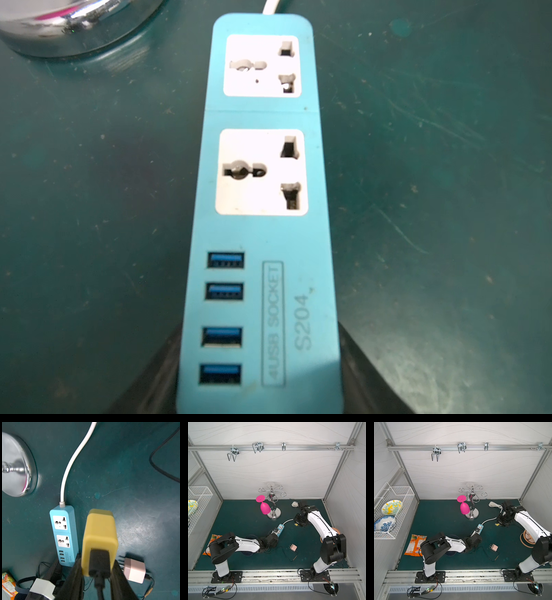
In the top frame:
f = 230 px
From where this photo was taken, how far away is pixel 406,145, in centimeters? approx. 12.1cm
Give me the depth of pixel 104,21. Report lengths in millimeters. approx. 140mm
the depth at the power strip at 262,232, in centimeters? approx. 8.1cm
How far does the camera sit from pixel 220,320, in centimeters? approx. 7.1cm
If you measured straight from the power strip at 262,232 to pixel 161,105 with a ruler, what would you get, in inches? approx. 4.1in
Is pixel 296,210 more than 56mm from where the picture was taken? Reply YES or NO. YES
